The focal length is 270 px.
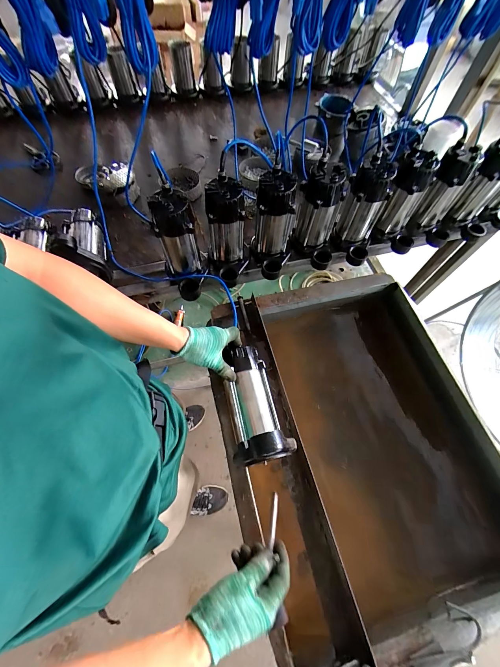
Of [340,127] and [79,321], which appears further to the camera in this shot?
[340,127]

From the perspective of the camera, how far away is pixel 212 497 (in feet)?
3.797

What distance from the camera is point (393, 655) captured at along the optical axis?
0.451 m

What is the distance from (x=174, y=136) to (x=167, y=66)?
323 mm

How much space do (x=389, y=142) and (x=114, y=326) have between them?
4.106 feet

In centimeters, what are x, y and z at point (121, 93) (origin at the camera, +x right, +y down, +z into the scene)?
(-52.1, -97.1, 110.6)

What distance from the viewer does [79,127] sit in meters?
1.088

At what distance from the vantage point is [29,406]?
0.682 ft

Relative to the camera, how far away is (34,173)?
963 mm

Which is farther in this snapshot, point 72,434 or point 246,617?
point 246,617

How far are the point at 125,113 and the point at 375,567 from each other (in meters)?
1.683

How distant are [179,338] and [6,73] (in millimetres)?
692

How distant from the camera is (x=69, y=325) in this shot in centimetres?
31.5

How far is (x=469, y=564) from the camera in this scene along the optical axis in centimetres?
57.2

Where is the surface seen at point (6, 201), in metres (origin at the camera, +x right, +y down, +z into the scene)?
(-0.689, -0.372, 0.773)

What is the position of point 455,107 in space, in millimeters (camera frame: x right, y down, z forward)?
(783, -859, 1042)

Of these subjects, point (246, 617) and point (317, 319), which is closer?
point (246, 617)

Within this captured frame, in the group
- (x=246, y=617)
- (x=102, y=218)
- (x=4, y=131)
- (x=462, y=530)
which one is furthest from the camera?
(x=4, y=131)

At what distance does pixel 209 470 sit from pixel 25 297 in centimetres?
119.5

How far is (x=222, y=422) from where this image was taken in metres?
0.613

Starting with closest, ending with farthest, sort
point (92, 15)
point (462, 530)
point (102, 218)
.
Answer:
point (92, 15), point (462, 530), point (102, 218)

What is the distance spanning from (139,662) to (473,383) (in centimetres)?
135.6

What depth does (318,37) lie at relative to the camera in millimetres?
728
